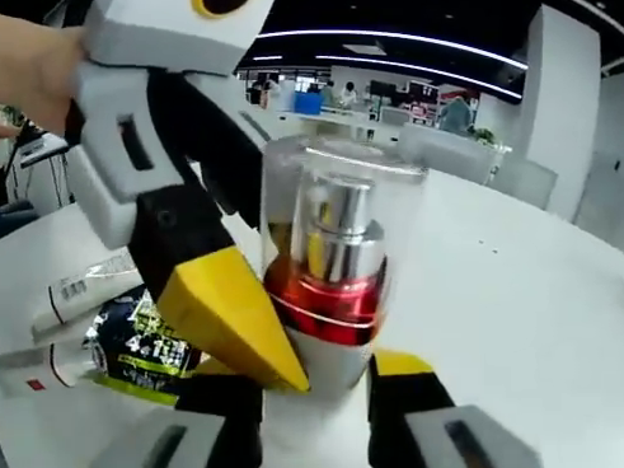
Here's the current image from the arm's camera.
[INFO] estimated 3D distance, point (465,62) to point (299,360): 592 centimeters.
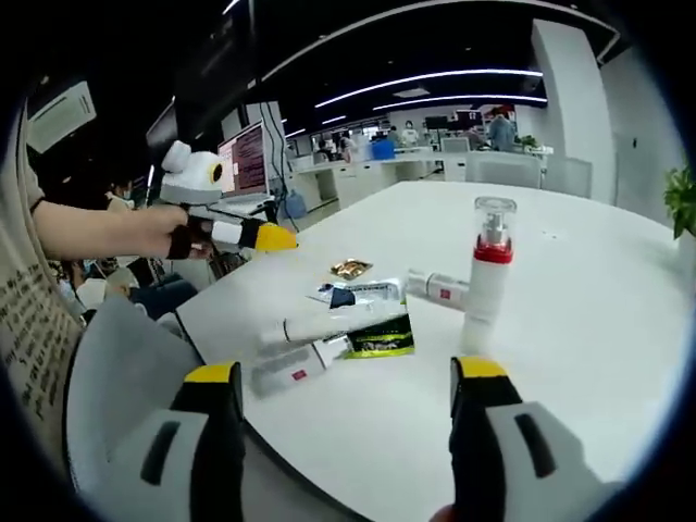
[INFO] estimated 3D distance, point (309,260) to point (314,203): 349 centimeters.
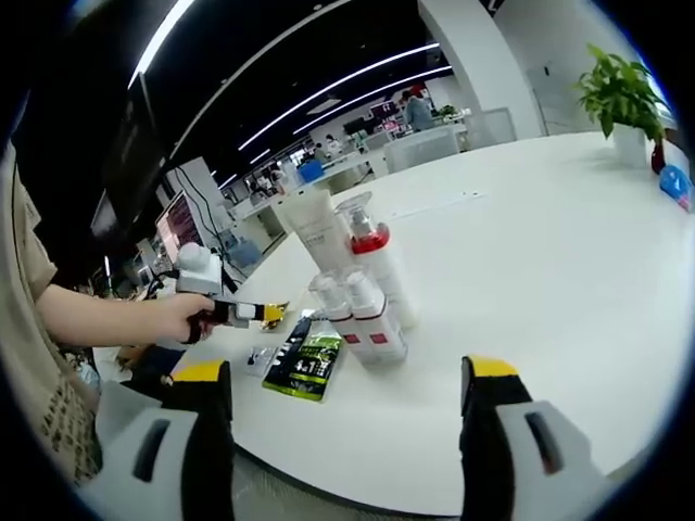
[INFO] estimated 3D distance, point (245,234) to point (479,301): 364 centimeters.
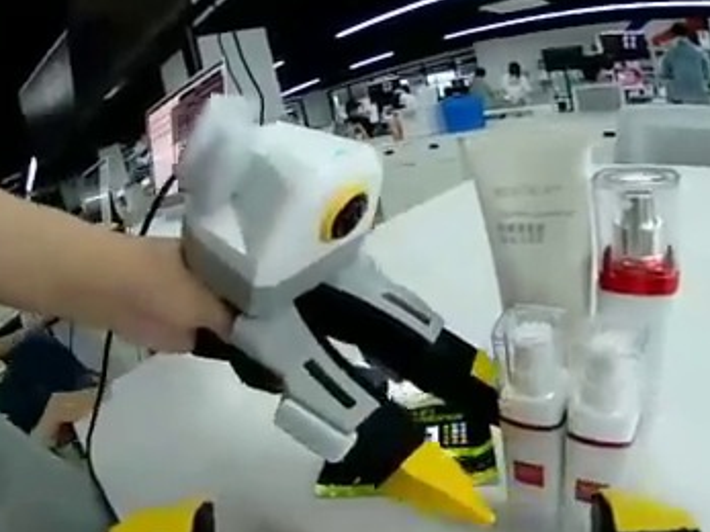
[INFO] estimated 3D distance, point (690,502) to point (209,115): 29 centimeters.
